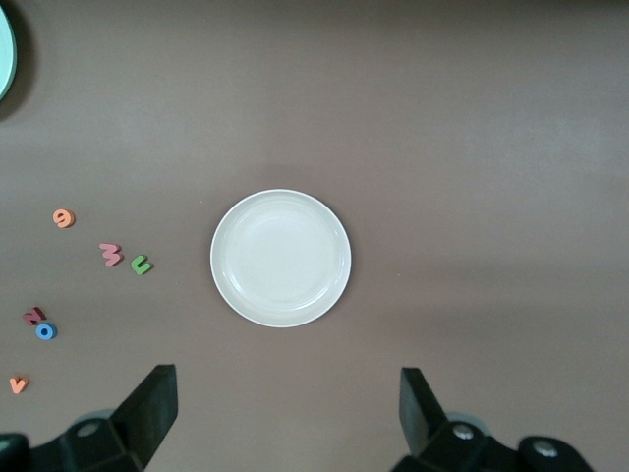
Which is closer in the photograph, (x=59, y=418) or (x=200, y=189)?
(x=200, y=189)

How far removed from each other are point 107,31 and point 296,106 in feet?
0.918

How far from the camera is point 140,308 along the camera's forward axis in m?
0.575

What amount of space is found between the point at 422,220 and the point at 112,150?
457 millimetres

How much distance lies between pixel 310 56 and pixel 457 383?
1.730 feet

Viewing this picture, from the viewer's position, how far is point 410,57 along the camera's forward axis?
1.701 ft

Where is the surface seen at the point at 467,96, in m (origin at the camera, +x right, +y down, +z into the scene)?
(0.209, -0.195, 0.524)

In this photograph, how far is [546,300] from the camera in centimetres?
56.3

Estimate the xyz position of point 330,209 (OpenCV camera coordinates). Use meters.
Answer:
(0.020, -0.040, 0.549)

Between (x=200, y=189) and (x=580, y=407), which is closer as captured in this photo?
(x=200, y=189)

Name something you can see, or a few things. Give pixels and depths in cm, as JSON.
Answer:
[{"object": "beige plate", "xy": [282, 259], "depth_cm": 55.4}]

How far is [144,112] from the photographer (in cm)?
53.4

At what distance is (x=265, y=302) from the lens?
0.562 meters

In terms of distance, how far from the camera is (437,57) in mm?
518

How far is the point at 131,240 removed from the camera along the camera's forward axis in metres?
0.560

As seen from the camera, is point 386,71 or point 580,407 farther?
point 580,407

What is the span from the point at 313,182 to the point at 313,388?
0.316 meters

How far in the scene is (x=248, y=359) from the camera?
0.583 m
